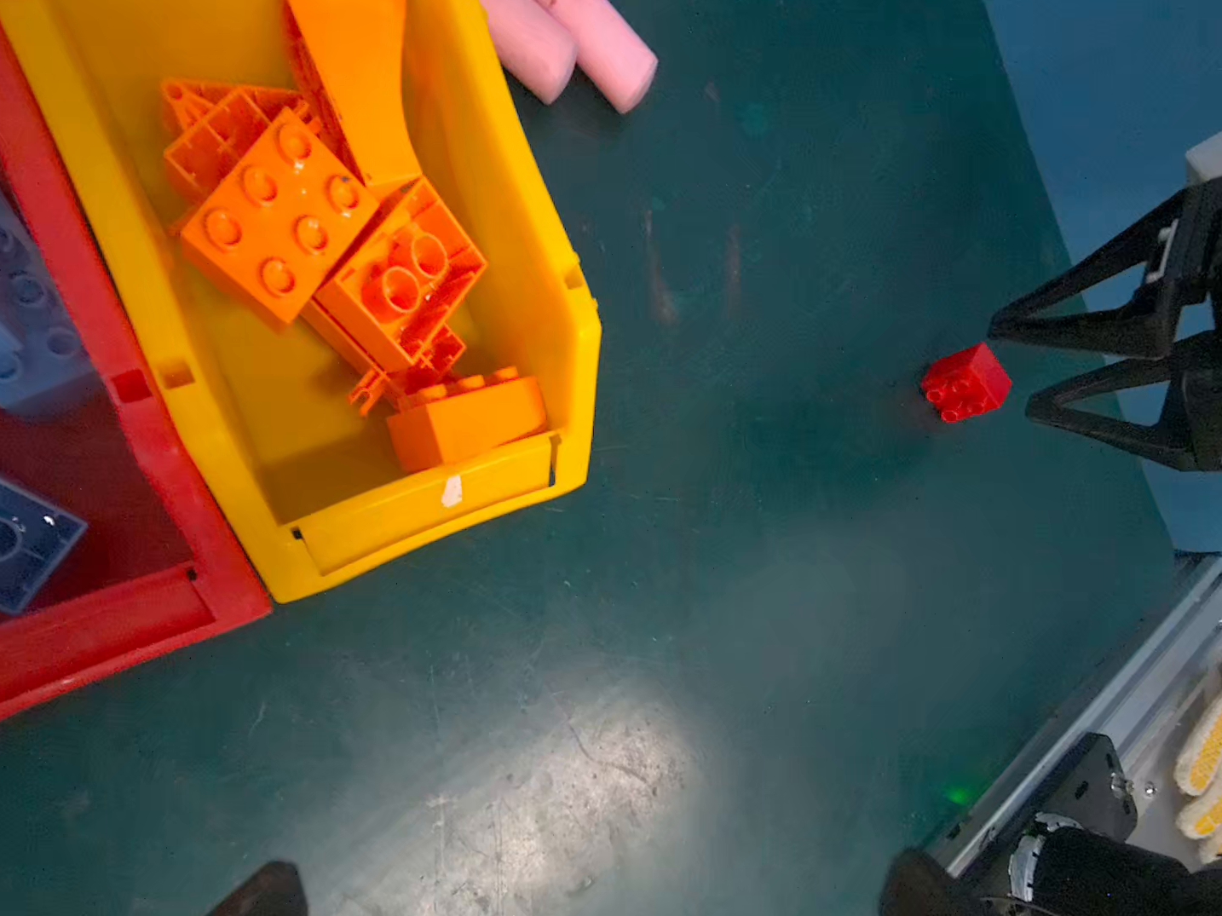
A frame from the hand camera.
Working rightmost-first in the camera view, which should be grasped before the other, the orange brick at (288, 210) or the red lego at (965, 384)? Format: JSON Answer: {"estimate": "the red lego"}
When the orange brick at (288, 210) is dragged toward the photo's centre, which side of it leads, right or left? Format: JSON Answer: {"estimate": "right"}
